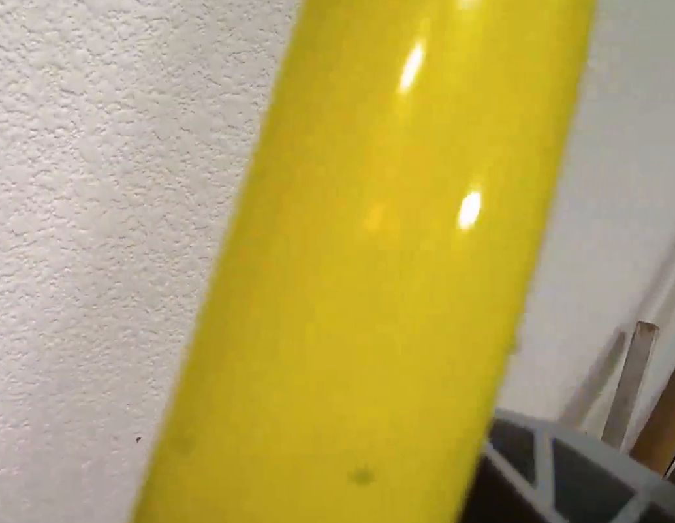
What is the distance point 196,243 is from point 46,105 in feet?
0.32

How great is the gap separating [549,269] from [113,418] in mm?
337

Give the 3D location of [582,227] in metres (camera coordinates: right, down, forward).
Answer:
(0.182, -0.024, 0.508)

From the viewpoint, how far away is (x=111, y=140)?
239 millimetres

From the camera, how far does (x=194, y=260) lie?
0.953 feet

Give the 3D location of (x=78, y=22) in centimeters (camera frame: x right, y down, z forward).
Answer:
(-8.9, -8.7, 21.1)

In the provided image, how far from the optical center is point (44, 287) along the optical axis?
0.25 metres

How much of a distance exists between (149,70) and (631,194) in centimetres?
43.0

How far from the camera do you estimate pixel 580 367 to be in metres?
0.61

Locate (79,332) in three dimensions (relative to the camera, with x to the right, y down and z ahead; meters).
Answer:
(-0.109, 0.033, 0.266)

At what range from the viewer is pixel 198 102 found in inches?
10.14

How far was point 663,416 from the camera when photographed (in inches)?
24.13

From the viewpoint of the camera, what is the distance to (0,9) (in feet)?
0.63

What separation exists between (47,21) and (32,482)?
8.51 inches

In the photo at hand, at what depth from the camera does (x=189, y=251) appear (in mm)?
286

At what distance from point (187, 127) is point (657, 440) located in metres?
0.53

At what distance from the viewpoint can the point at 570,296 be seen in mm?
540
